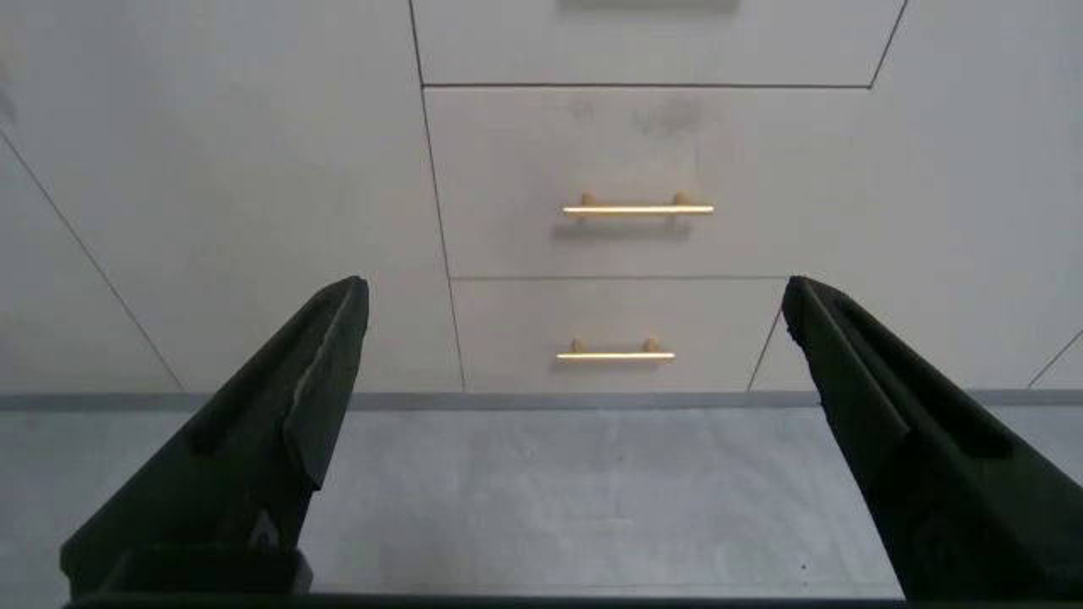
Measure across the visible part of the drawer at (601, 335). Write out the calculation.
Real size ≈ 40.6 cm
Opposite edges: (459, 335), (767, 335)
Size in the image = 767 - 459 = 308 px
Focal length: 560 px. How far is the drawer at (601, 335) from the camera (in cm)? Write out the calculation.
Depth = focal length * real size / size in the image = 560 * 40.6 / 308 = 73.8 cm
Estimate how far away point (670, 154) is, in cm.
54.1
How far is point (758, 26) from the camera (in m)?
0.460
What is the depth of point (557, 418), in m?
0.797
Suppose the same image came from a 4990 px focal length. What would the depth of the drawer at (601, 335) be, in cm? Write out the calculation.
Depth = focal length * real size / size in the image = 4990 * 40.6 / 308 = 657.8 cm
